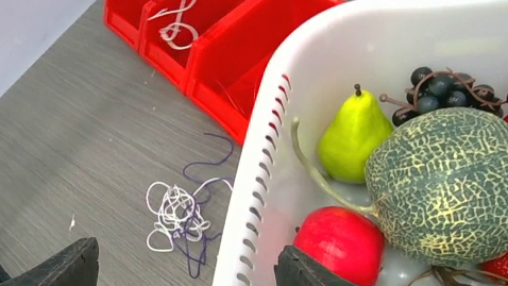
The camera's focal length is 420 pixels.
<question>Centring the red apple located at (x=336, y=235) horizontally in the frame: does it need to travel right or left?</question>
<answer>left</answer>
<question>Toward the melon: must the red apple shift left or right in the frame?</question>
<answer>right</answer>
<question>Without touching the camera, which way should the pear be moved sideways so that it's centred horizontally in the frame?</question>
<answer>left</answer>
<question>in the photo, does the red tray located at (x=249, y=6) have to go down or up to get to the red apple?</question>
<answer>down</answer>
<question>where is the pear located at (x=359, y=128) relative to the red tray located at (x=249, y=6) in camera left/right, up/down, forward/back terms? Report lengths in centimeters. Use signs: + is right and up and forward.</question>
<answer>(8.0, -16.0, -11.6)</answer>
